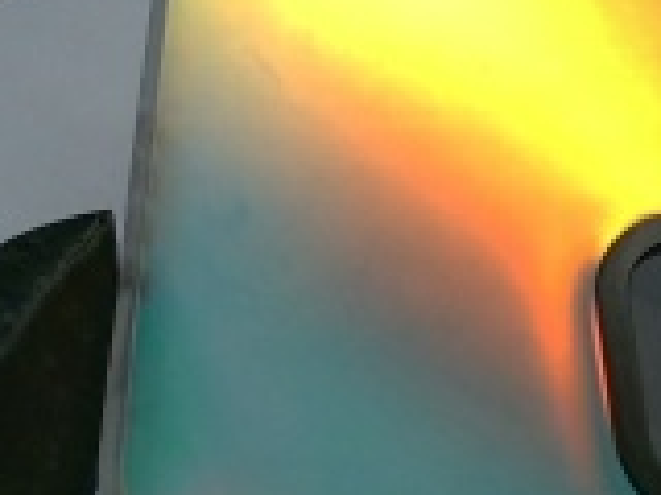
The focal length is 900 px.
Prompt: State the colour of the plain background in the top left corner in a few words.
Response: Light bluish grey

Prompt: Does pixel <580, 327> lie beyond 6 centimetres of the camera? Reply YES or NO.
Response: YES

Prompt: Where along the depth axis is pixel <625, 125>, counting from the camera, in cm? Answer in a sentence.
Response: Its depth is about 10.1 centimetres.

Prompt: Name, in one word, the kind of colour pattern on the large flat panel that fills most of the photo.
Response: Gradient

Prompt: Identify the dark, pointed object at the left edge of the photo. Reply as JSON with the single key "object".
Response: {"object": "gripper finger"}

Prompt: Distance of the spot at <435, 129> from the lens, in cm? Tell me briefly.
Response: 10.2 centimetres from the camera.

